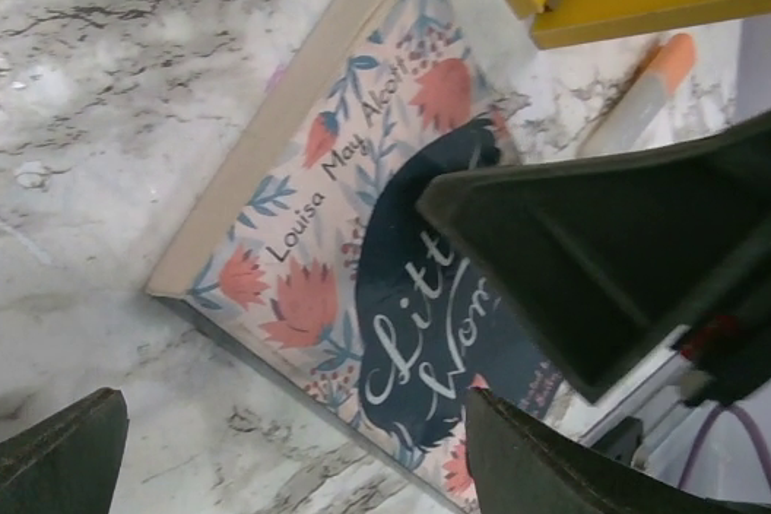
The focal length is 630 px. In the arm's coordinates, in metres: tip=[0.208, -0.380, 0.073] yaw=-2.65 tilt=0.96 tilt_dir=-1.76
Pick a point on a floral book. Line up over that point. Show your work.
Floral book: pixel (307, 260)
Spot straight below the gripper: (168, 359)
Gap right in the picture ≈ 0.034 m
Gap up in the picture ≈ 0.029 m
Picture right, in the arm's axes = (cos(yaw), sin(yaw)) = (cos(-2.65), sin(-2.65)) = (-0.882, -0.472)
Picture up, in the arm's axes = (-sin(yaw), cos(yaw)) = (0.472, -0.882)
Move = gap right × picture right + gap up × picture up = 0.034 × (-0.882, -0.472) + 0.029 × (0.472, -0.882) = (-0.016, -0.042) m
New position = tip + move = (0.208, -0.380) + (-0.016, -0.042) = (0.192, -0.422) m
Distance to move = √((-0.016)² + (-0.042)²) = 0.045 m
Lined up already (within 0.02 m)? 0.045 ≥ 0.02, so no
